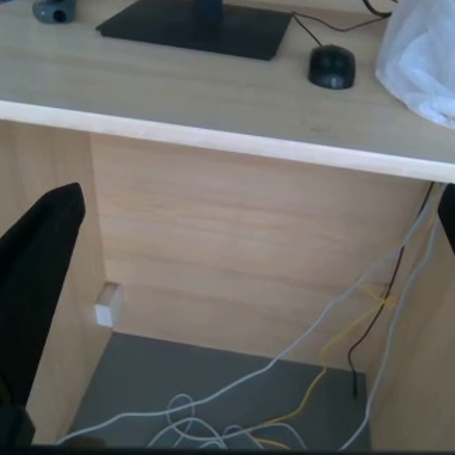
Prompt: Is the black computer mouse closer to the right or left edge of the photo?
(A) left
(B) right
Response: B

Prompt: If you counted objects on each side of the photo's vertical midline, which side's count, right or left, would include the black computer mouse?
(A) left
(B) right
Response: B

